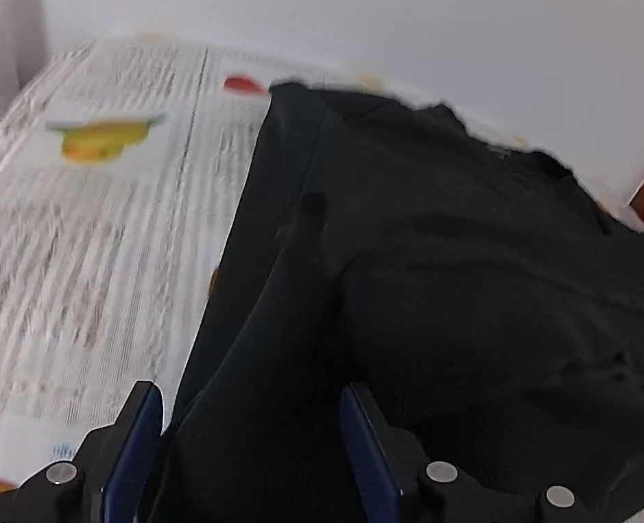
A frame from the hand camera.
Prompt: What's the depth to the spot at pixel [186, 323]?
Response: ~6.5 in

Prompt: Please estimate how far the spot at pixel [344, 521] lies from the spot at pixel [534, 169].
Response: ~16.2 in

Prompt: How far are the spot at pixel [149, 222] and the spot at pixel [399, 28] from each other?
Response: ~14.4 in

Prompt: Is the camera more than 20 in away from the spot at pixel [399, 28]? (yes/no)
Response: no

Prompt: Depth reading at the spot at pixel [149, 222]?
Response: ~7.7 in

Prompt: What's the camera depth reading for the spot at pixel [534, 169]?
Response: ~16.2 in

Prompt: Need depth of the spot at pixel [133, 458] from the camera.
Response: ~3.0 in

